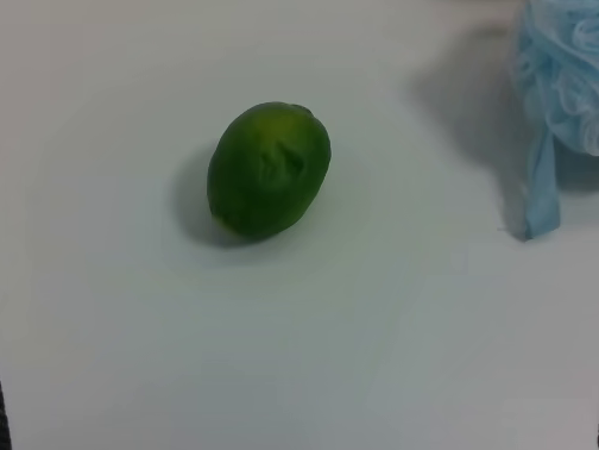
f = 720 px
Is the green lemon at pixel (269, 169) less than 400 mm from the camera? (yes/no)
yes
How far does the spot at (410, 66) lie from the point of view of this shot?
It's roughly 38.5 cm from the lens.
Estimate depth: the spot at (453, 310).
Looks like 30.4 cm.
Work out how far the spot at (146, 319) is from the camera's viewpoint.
Estimated at 30.6 cm.
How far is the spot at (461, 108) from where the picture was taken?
36.6 cm, roughly.
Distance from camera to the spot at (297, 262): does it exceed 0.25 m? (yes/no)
yes
